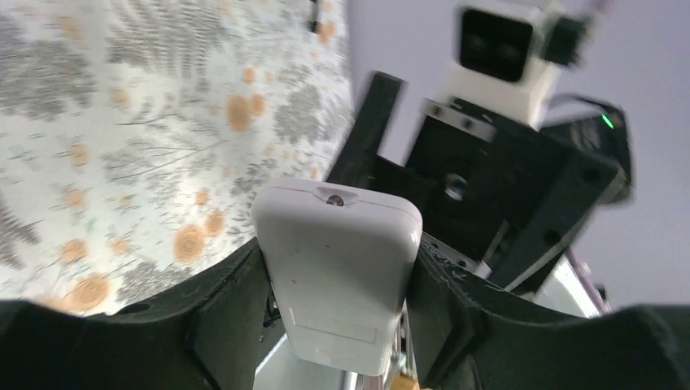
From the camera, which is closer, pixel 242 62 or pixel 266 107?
pixel 242 62

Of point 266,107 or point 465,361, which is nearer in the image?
point 465,361

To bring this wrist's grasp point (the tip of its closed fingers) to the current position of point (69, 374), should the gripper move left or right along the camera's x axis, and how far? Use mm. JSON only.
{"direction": "left", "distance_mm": 33}

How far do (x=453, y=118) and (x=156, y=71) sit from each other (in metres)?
0.288

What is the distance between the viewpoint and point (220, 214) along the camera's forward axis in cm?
42.5

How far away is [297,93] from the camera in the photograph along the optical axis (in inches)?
22.31

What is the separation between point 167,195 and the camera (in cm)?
35.5

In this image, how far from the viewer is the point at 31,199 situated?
25.0 cm

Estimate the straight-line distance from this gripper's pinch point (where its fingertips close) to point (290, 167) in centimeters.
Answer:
43.0

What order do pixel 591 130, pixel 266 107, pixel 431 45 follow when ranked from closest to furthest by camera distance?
pixel 591 130 < pixel 266 107 < pixel 431 45

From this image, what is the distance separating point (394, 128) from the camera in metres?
0.772

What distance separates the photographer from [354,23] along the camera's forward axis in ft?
2.406

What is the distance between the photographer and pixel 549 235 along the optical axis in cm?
16.3

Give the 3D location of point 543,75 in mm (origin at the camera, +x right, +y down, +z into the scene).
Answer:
(104, -65, 183)

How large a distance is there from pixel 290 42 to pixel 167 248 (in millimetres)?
357

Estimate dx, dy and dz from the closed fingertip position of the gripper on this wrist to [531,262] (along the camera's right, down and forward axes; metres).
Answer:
(0.087, 0.011, 0.009)

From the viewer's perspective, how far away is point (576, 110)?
624 millimetres

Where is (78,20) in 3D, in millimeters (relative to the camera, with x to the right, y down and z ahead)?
(-210, -140, 271)

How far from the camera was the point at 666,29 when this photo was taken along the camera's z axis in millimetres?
550

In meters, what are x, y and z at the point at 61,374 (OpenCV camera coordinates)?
(-0.036, 0.022, 0.043)

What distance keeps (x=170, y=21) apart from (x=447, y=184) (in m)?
0.318

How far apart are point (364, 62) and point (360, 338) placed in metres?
0.700

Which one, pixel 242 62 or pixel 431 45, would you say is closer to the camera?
pixel 242 62

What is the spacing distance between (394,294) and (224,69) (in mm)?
384

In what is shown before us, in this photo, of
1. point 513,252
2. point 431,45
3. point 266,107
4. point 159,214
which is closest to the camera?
point 513,252

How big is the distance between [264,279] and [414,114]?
0.665m

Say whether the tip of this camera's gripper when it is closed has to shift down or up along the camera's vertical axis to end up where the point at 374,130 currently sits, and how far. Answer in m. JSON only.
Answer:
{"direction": "up", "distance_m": 0.058}
